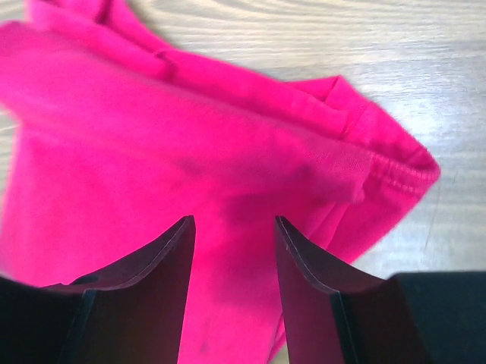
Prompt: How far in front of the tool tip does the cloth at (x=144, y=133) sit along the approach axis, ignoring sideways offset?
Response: about 1.1 in

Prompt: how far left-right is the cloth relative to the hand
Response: 1.6 in to the left

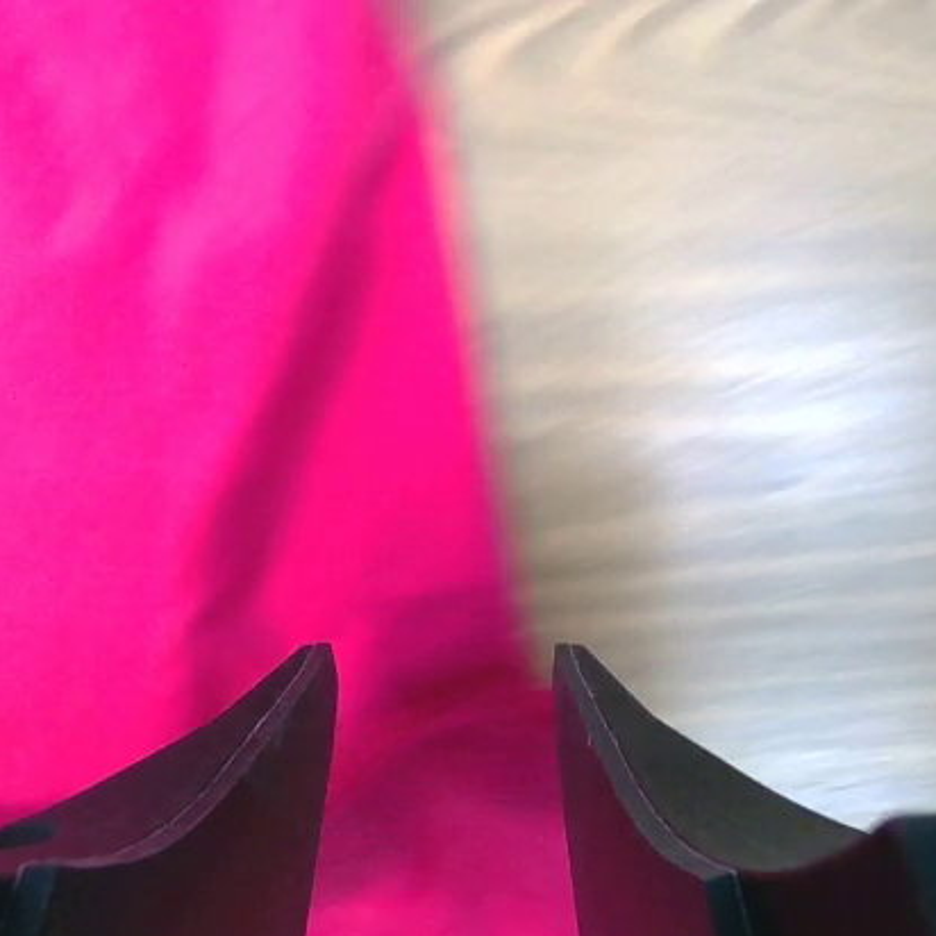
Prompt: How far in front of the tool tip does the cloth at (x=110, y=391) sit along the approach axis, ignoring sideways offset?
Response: about 2.2 in

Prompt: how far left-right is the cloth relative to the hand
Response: 2.6 in to the left

